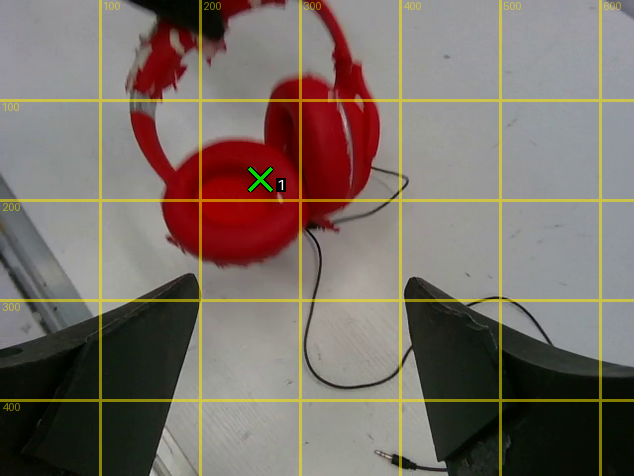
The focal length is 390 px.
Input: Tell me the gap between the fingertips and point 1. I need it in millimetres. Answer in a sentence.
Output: I'd put it at 106 millimeters.
